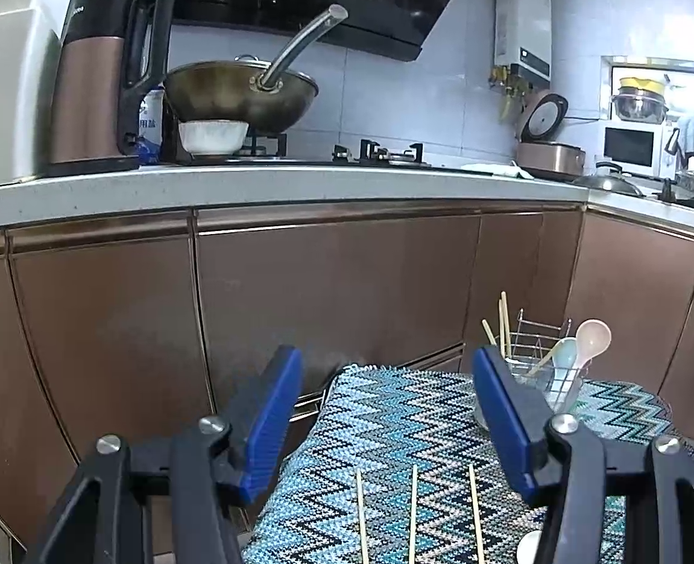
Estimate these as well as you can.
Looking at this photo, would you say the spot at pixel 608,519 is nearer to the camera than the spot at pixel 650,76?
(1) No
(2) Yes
2
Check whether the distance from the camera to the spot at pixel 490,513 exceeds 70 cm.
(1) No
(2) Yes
1
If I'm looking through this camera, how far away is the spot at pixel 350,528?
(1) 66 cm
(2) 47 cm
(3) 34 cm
3
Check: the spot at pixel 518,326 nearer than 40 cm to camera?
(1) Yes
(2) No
2
